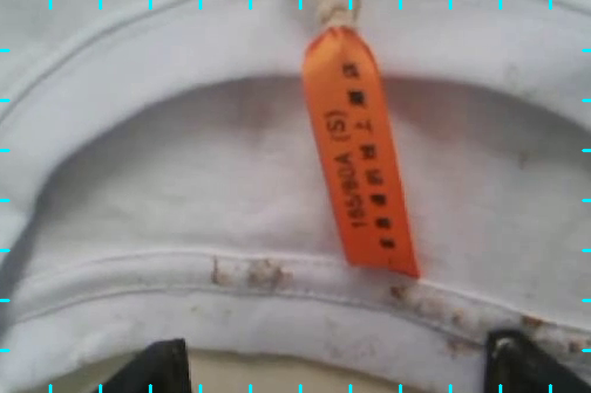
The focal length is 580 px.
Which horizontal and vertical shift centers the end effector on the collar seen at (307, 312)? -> 6 millimetres left; 11 millimetres up
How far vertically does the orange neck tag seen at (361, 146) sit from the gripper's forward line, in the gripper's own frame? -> 49 millimetres up
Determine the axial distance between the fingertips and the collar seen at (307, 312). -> 10 millimetres
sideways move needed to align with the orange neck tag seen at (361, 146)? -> 4 millimetres right
